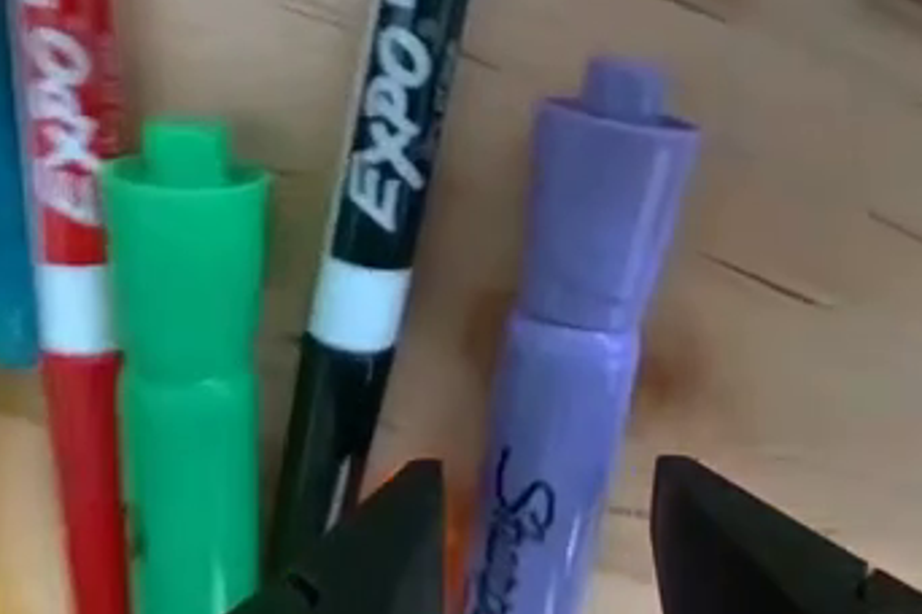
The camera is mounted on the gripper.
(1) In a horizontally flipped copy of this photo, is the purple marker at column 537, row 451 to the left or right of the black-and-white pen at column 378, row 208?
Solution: left
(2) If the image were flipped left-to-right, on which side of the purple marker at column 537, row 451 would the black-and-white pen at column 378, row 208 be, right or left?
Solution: right
